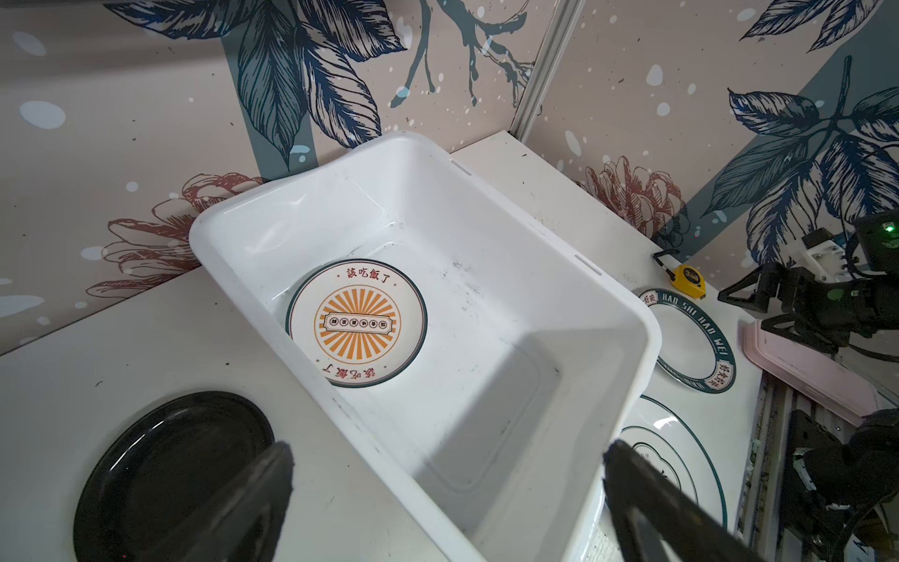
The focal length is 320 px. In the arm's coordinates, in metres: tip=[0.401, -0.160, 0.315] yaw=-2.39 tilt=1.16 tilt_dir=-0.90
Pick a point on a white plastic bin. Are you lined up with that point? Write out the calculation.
White plastic bin: at (485, 434)
Going straight down, the gripper lands at: (387, 524)
Error right in the picture ≈ 0.110 m
Error up in the picture ≈ 0.084 m
Picture right, in the arm's axes = (cos(yaw), sin(yaw)) = (cos(-2.39), sin(-2.39)) = (-0.731, -0.683)
Picture up, in the arm's axes = (-sin(yaw), cos(yaw)) = (0.683, -0.731)
Move = error right × picture right + error up × picture up = 0.110 × (-0.731, -0.683) + 0.084 × (0.683, -0.731) = (-0.023, -0.137) m
Goal = tip + move = (0.401, -0.160) + (-0.023, -0.137) = (0.378, -0.297) m
Length of the move = √((-0.023)² + (-0.137)²) = 0.139 m
Lined up (within 0.02 m)? 0.139 ≥ 0.02, so no
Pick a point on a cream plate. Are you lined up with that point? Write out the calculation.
Cream plate: at (357, 314)
Going straight down, the gripper lands at: (387, 524)
Error right in the picture ≈ -0.065 m
Error up in the picture ≈ 0.211 m
Picture right, in the arm's axes = (cos(yaw), sin(yaw)) = (cos(-2.39), sin(-2.39)) = (-0.731, -0.683)
Picture up, in the arm's axes = (-sin(yaw), cos(yaw)) = (0.683, -0.731)
Move = error right × picture right + error up × picture up = -0.065 × (-0.731, -0.683) + 0.211 × (0.683, -0.731) = (0.192, -0.110) m
Goal = tip + move = (0.401, -0.160) + (0.192, -0.110) = (0.593, -0.270) m
Length of the move = √(0.192² + (-0.110)²) = 0.221 m
Lined up (within 0.02 m)? 0.221 ≥ 0.02, so no
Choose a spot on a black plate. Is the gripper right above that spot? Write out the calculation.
Black plate: at (192, 443)
Going straight down, the gripper lands at: (387, 524)
Error right in the picture ≈ -0.202 m
Error up in the picture ≈ 0.060 m
Picture right, in the arm's axes = (cos(yaw), sin(yaw)) = (cos(-2.39), sin(-2.39)) = (-0.731, -0.683)
Picture up, in the arm's axes = (-sin(yaw), cos(yaw)) = (0.683, -0.731)
Move = error right × picture right + error up × picture up = -0.202 × (-0.731, -0.683) + 0.060 × (0.683, -0.731) = (0.189, 0.094) m
Goal = tip + move = (0.401, -0.160) + (0.189, 0.094) = (0.590, -0.066) m
Length of the move = √(0.189² + 0.094²) = 0.211 m
Lined up (within 0.02 m)? 0.211 ≥ 0.02, so no
